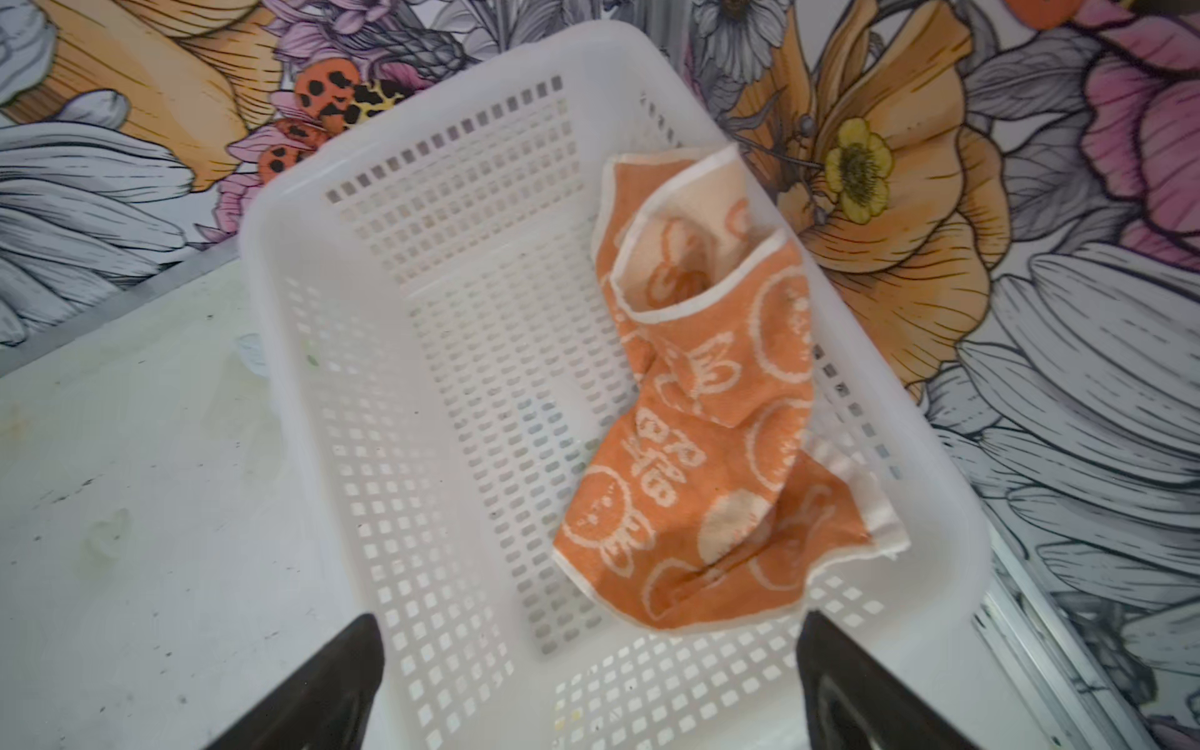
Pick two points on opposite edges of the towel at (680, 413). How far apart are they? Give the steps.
True size ≈ 26.2 cm
Edges: (601, 204), (757, 616)
Size in the image = √((757 - 601)² + (616 - 204)²) = 441 px
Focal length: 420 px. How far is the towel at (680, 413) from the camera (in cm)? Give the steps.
Distance = focal length · true size / size in the image = 420 · 26.2 / 441 = 25.0 cm
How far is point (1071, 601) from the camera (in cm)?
28.1
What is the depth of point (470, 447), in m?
0.309
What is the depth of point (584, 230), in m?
0.342
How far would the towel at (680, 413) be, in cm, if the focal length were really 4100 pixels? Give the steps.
Distance = focal length · true size / size in the image = 4100 · 26.2 / 441 = 243.6 cm
